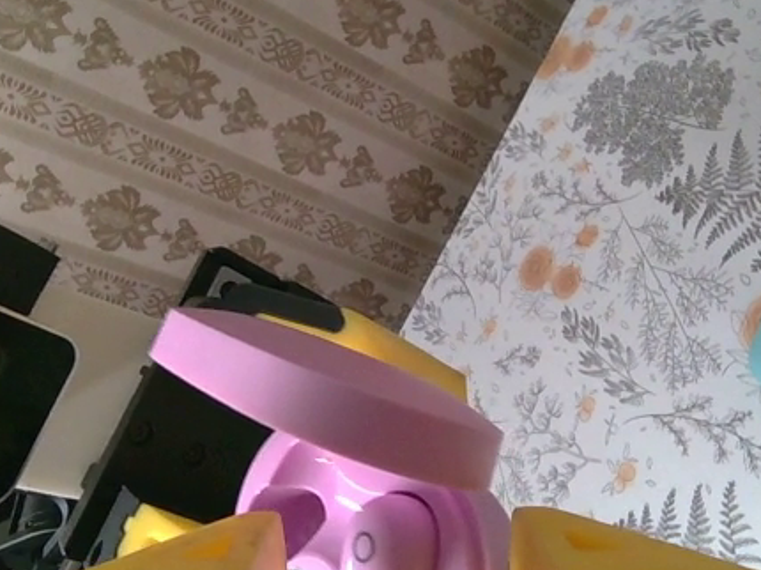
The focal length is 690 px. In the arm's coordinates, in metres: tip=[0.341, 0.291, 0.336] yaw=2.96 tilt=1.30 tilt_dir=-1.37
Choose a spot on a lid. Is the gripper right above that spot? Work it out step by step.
Lid: at (345, 402)
Where the gripper would land: (400, 541)
Gap right in the image ≈ 0.012 m (as if seen from straight overhead; perspective puts the point's pixel left of the landing spot)
Gap up in the image ≈ 0.010 m
Image right, in the arm's axes = (cos(yaw), sin(yaw)) = (cos(2.96), sin(2.96)) = (-0.984, 0.181)
Image up, in the arm's axes = (-sin(yaw), cos(yaw)) = (-0.181, -0.984)
Move = gap right * image right + gap up * image up = 0.012 * (-0.984, 0.181) + 0.010 * (-0.181, -0.984) = (-0.014, -0.008) m
Goal = tip + move = (0.341, 0.291) + (-0.014, -0.008) = (0.327, 0.283) m
Distance to move = sqrt((-0.014)^2 + (-0.008)^2) = 0.016 m
Lined up (within 0.02 m)? 0.016 < 0.02, so yes
